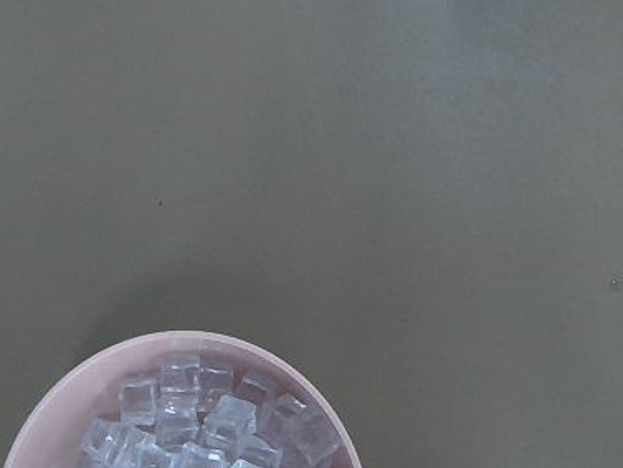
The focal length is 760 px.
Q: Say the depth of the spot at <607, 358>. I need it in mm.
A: Roughly 466 mm
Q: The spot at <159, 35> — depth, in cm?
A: Roughly 55.2 cm
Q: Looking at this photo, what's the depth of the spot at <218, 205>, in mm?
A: Roughly 521 mm
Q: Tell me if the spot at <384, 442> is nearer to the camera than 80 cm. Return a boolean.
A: True
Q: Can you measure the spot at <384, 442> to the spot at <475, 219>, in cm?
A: Roughly 15.3 cm
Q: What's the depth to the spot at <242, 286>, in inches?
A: Roughly 20.0 in
